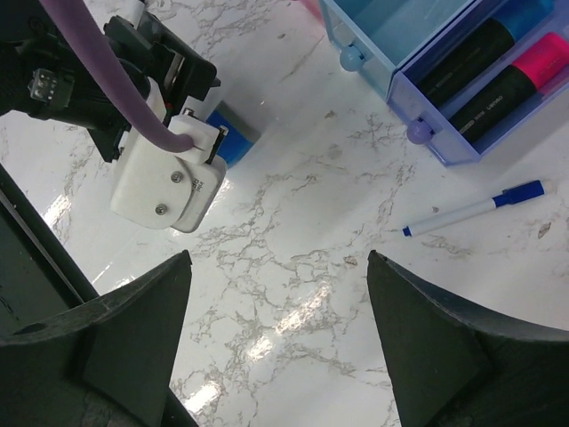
Between the spot at pixel (386, 122) and the spot at pixel (113, 266), the one that comes first in depth is the spot at pixel (386, 122).
The blue-capped white marker at pixel (471, 209) is at a depth of two hundred seventy-five millimetres.
Depth-wise, of the spot at pixel (305, 63) and the spot at pixel (147, 380), the nearer is the spot at pixel (147, 380).
The scene depth at the spot at pixel (244, 75) is three hundred nineteen millimetres.
Weighing the spot at pixel (183, 163) against the spot at pixel (381, 126) for camera distance, the nearer is the spot at pixel (183, 163).
The distance separating the spot at pixel (381, 126) and the blue-capped white marker at pixel (471, 209) is roughly ninety-eight millimetres.
